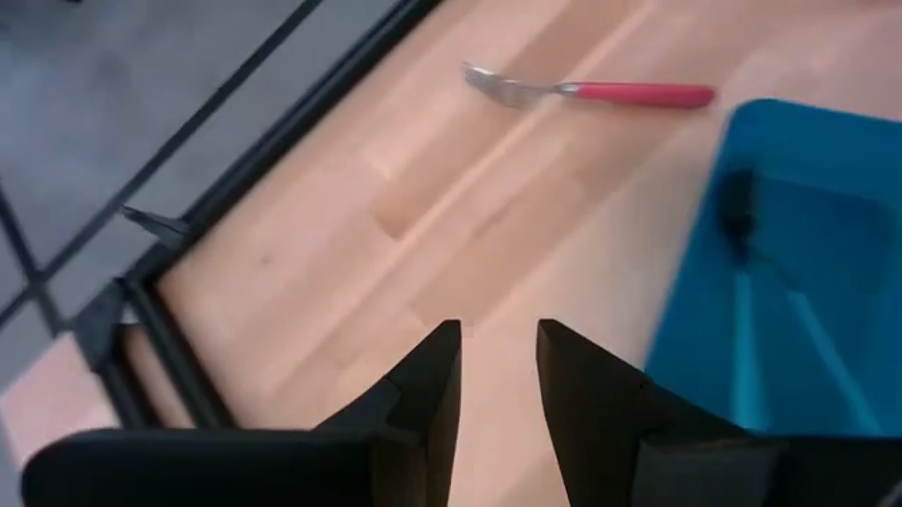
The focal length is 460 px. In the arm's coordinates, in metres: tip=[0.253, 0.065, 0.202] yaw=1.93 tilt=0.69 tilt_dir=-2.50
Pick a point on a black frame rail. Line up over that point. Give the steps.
Black frame rail: pixel (130, 290)
Where the gripper would land: (543, 381)
Gap right in the image ≈ -0.354 m
Gap up in the image ≈ 0.082 m
Image right, in the arm's axes = (cos(yaw), sin(yaw)) = (cos(1.93), sin(1.93)) = (-0.352, 0.936)
Image up, in the arm's axes = (-sin(yaw), cos(yaw)) = (-0.936, -0.352)
Move = gap right * image right + gap up * image up = -0.354 * (-0.352, 0.936) + 0.082 * (-0.936, -0.352) = (0.048, -0.360) m
New position = tip + move = (0.253, 0.065) + (0.048, -0.360) = (0.301, -0.295) m
Distance to move = sqrt(0.048^2 + (-0.360)^2) = 0.363 m
Lined up to begin with (within 0.02 m)? 0.363 >= 0.02, so no
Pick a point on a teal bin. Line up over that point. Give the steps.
Teal bin: pixel (778, 347)
Where the gripper would land: (543, 381)
Gap right in the image ≈ 0.143 m
Gap up in the image ≈ 0.018 m
Image right, in the arm's axes = (cos(yaw), sin(yaw)) = (cos(1.93), sin(1.93)) = (-0.352, 0.936)
Image up, in the arm's axes = (-sin(yaw), cos(yaw)) = (-0.936, -0.352)
Move = gap right * image right + gap up * image up = 0.143 * (-0.352, 0.936) + 0.018 * (-0.936, -0.352) = (-0.067, 0.128) m
New position = tip + move = (0.253, 0.065) + (-0.067, 0.128) = (0.186, 0.193) m
Distance to move = sqrt((-0.067)^2 + 0.128^2) = 0.144 m
Lined up to begin with (within 0.02 m)? 0.144 >= 0.02, so no
